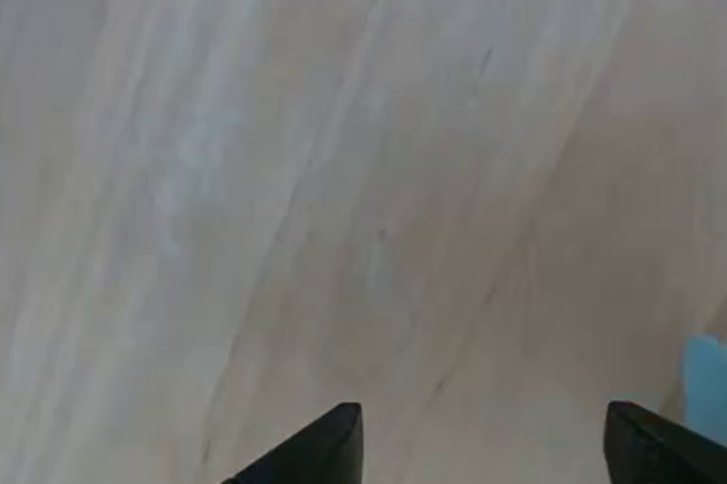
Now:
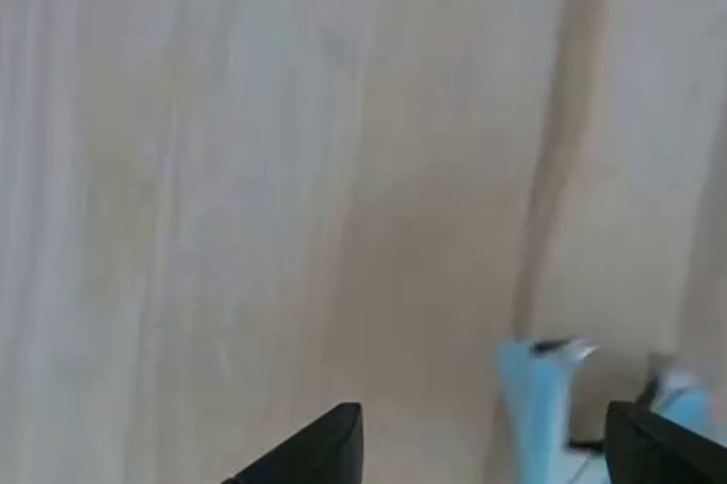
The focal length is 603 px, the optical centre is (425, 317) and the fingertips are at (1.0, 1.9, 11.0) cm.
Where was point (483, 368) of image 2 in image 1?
[661, 368]
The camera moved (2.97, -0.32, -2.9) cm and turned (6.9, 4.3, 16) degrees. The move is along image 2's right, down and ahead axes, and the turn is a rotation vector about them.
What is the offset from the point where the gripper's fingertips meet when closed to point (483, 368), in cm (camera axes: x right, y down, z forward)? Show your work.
Match in image 1: (661, 368)
Lens distortion: small
With the camera's turn undone = (661, 368) rotated by (-6.9, -4.3, -16) degrees = (628, 379)
Shift in x = 628 − 483 = 145 px
Pixels from centre = 628 − 425 = 203 px
Depth = (focal length × move right − pixels from centre × move ahead) / shift = (603 × 2.97 − 203 × (-2.9)) / 145 = (1790.91 − (-588.7)) / 145 = 2379.61 / 145 = 16.4 cm
Right of the camera = (x − centre x) × depth / focal length = (483 − 425) × 16.4 / 603 = 1.6 cm
Down from the camera = (y − centre y) × depth / focal length = (368 − 317) × 16.4 / 603 = 1.4 cm
From the fingertips = (right, down, depth) − fingertips = (1.6, 1.4, 16.4) − (1.0, 1.9, 11.0) = (0.6, -0.5, 5.4) cm
Would closing now pinch that exact spot? no
